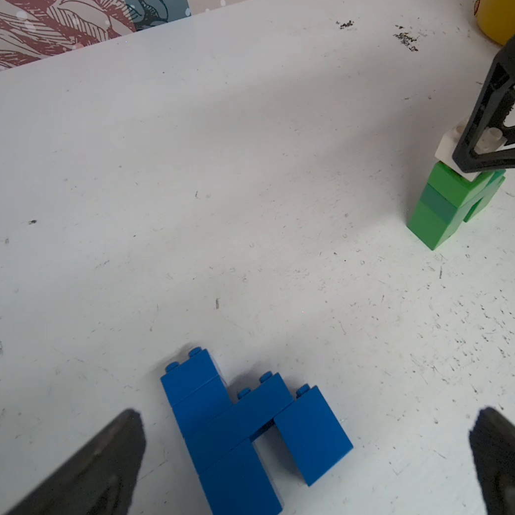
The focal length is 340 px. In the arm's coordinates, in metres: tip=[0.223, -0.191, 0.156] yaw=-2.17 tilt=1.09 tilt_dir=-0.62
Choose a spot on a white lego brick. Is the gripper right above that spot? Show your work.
White lego brick: pixel (451, 148)
Spot straight below the gripper: (301, 455)
Offset right in the image ≈ 0.103 m
Offset up in the image ≈ 0.165 m
Image right, in the arm's axes = (cos(yaw), sin(yaw)) = (cos(-2.17), sin(-2.17)) = (-0.564, -0.826)
Image up, in the arm's axes = (-sin(yaw), cos(yaw)) = (0.826, -0.564)
Move = offset right · image right + offset up · image up = 0.103 · (-0.564, -0.826) + 0.165 · (0.826, -0.564) = (0.078, -0.178) m
Goal = tip + move = (0.223, -0.191) + (0.078, -0.178) = (0.301, -0.369) m
Distance to move = √(0.078² + (-0.178)²) = 0.194 m
Lined up (within 0.02 m)? 0.194 ≥ 0.02, so no
